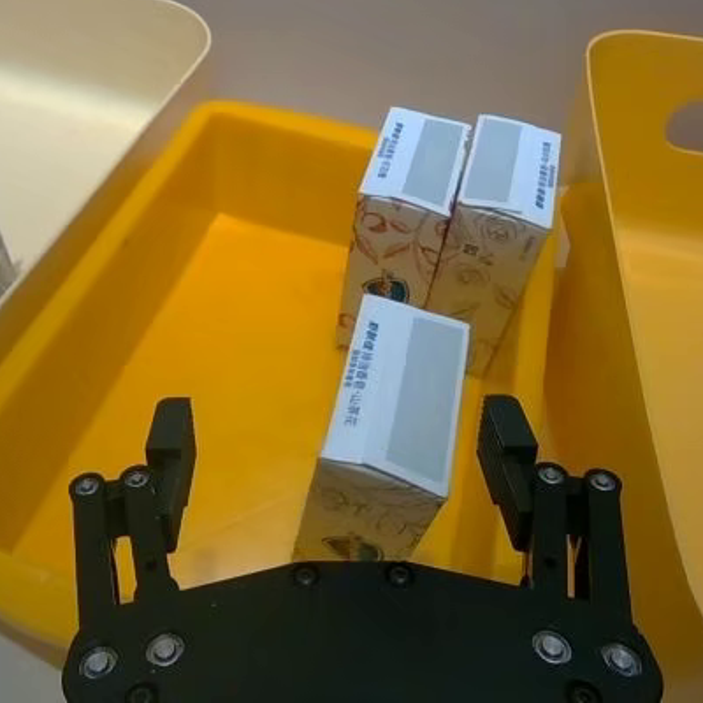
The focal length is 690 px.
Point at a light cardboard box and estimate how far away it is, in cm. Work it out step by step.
Position in the image: (382, 478)
Edge pixels: (331, 425), (451, 459)
Size in the image = sqrt((451 - 331)^2 + (459 - 425)^2) = 125 px
True size: about 3.3 cm
Distance from the camera = focal length * true size / size in the image = 690 * 3.3 / 125 = 18.2 cm
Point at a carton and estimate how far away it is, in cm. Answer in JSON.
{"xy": [498, 232], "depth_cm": 25.7}
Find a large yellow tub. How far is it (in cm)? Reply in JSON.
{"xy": [702, 361], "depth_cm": 34.4}
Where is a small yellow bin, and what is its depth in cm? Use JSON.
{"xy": [201, 297], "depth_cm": 34.8}
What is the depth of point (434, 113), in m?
0.420
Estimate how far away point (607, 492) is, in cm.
14.3
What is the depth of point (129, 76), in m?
0.443
